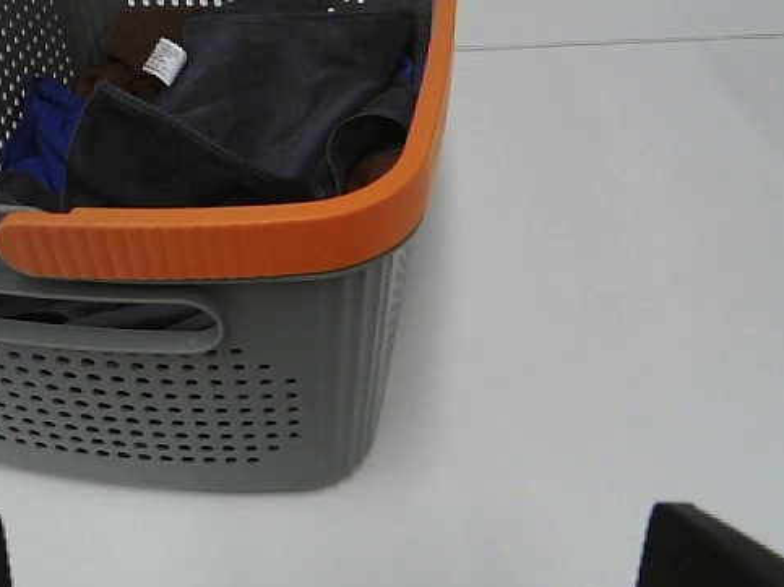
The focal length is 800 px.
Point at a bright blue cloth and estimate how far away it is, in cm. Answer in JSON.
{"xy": [44, 132], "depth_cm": 50.3}
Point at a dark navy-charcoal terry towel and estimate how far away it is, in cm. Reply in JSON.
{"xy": [271, 106], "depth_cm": 51.7}
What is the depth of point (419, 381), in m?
0.456
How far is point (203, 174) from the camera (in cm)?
44.0
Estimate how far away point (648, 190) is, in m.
0.569
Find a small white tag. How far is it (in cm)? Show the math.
Location: (163, 62)
Endpoints: (155, 78), (177, 43)
Size in the image = √((177 − 155)² + (78 − 43)²) = 41 px
Real size ≈ 2.7 cm
Distance = focal length × real size ÷ size in the image = 800 × 2.7 ÷ 41 = 52.7 cm
